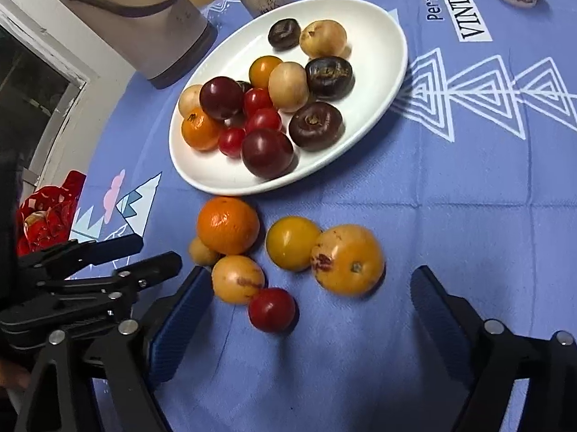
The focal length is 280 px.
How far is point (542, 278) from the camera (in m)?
0.128
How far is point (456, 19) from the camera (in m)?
0.229
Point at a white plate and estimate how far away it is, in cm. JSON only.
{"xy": [373, 29], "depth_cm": 23.8}
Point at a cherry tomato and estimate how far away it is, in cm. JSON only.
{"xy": [271, 309], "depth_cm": 17.0}
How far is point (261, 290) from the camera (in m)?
0.180
